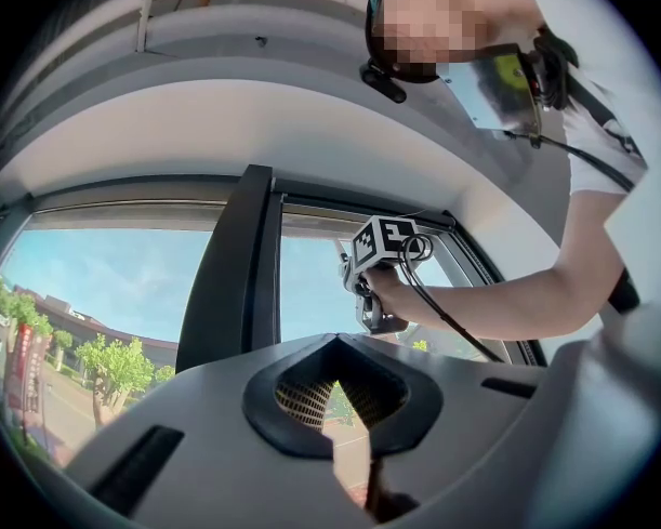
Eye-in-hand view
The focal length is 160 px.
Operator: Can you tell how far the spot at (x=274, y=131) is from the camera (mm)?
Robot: 371 mm.
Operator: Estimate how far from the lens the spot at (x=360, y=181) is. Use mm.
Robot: 546 mm.
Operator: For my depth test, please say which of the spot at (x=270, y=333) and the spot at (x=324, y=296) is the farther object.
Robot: The spot at (x=324, y=296).
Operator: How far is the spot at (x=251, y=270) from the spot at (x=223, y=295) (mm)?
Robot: 58 mm.
